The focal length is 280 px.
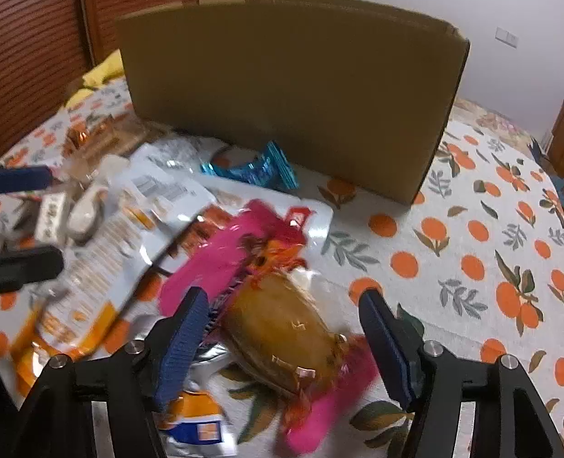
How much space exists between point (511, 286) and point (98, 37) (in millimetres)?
1053

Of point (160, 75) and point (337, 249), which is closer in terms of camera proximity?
point (337, 249)

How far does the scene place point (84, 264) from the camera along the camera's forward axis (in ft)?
0.413

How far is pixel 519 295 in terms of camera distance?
0.137 meters

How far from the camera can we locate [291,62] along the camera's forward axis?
6.00 inches

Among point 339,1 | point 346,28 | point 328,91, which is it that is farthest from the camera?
point 339,1

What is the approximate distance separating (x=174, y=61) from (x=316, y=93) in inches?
5.03

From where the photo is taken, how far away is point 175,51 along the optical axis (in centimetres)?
18.3

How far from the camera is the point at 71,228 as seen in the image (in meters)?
0.155

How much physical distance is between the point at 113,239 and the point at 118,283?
0.024 meters

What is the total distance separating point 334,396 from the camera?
0.092 m

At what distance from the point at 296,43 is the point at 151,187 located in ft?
0.412

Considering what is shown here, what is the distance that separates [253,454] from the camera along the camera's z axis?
0.092 meters

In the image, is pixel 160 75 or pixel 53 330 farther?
pixel 160 75

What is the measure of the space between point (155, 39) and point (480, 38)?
2.053m

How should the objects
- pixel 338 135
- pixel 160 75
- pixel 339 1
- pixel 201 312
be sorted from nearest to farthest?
pixel 201 312, pixel 338 135, pixel 160 75, pixel 339 1

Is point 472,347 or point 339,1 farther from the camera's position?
point 339,1

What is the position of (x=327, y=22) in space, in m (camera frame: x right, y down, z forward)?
(0.025, -0.113, 0.122)

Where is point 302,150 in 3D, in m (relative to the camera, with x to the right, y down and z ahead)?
(0.015, -0.058, 0.203)

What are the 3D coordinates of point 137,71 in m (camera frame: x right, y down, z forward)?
(-0.145, -0.156, 0.222)

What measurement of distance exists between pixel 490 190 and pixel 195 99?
280mm

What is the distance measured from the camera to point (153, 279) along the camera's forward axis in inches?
5.80

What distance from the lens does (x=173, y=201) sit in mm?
150
